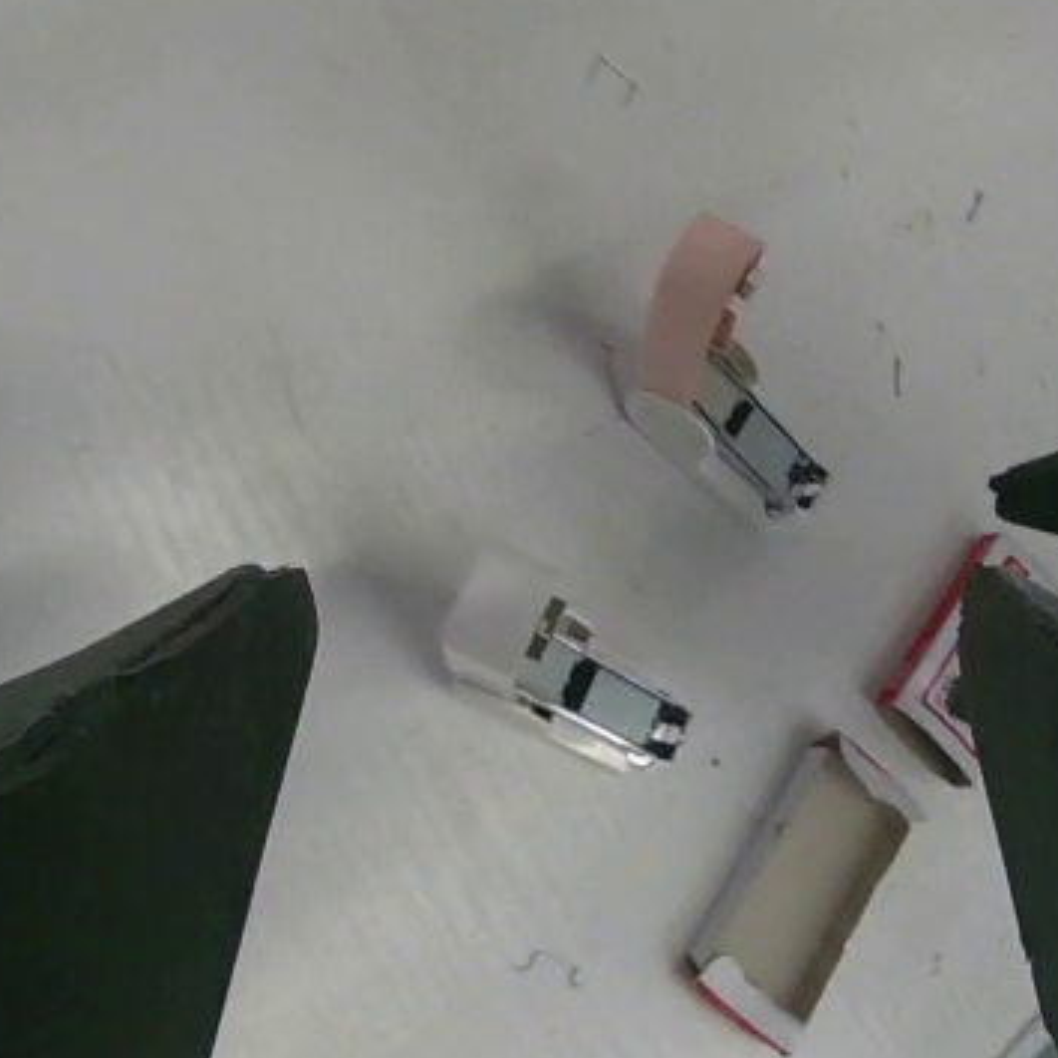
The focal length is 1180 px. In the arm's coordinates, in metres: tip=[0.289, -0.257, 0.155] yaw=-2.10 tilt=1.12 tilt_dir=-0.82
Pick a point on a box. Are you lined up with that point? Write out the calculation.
Box: at (766, 951)
Where the gripper would land if lowered vertically: (328, 610)
Gap right in the image: about 0.122 m
Gap up in the image: about -0.088 m
Image right, in the arm's axes = (cos(yaw), sin(yaw)) = (cos(-2.10), sin(-2.10)) = (-0.505, -0.863)
Image up, in the arm's axes = (-sin(yaw), cos(yaw)) = (0.863, -0.505)
Move = gap right * image right + gap up * image up = 0.122 * (-0.505, -0.863) + (-0.088) * (0.863, -0.505) = (-0.138, -0.061) m
New position = tip + move = (0.289, -0.257) + (-0.138, -0.061) = (0.151, -0.318) m
Length of the move = sqrt((-0.138)^2 + (-0.061)^2) = 0.151 m
Lined up (within 0.02 m)? 0.151 >= 0.02, so no
